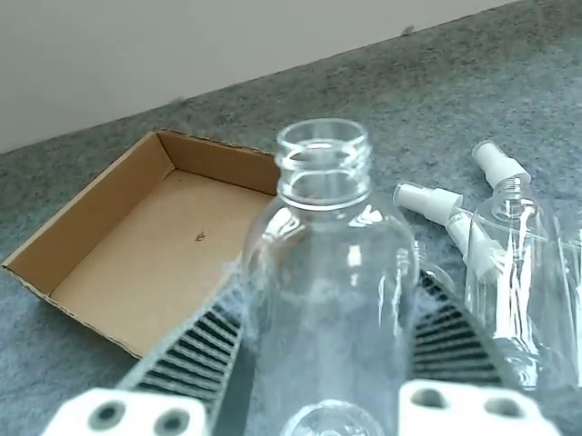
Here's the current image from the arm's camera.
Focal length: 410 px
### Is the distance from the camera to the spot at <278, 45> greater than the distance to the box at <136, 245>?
yes

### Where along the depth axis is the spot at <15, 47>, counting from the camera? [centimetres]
38.1 cm

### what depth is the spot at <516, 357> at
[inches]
7.8 in

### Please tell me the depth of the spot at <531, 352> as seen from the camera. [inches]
7.8 in

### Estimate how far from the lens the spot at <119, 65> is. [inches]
16.3 in

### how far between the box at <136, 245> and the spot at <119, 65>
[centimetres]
21.0 cm

